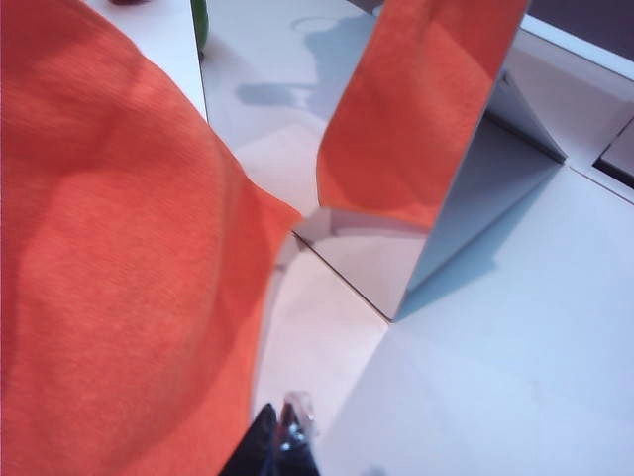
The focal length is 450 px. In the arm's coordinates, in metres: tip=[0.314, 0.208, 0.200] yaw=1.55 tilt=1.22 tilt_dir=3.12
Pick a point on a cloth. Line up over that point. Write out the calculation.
Cloth: at (172, 272)
Where the gripper would land: below the image
Error right in the image ≈ -0.069 m
Error up in the image ≈ 0.099 m
Image right, in the arm's axes = (cos(yaw), sin(yaw)) = (cos(1.55), sin(1.55)) = (0.021, 1.000)
Image up, in the arm's axes = (-sin(yaw), cos(yaw)) = (-1.000, 0.021)
Move = error right × image right + error up × image up = -0.069 × (0.021, 1.000) + 0.099 × (-1.000, 0.021) = (-0.100, -0.067) m
Goal = tip + move = (0.314, 0.208) + (-0.100, -0.067) = (0.214, 0.141) m
Distance to move = √((-0.100)² + (-0.067)²) = 0.120 m
Already lined up (within 0.02 m)? 0.120 ≥ 0.02, so no
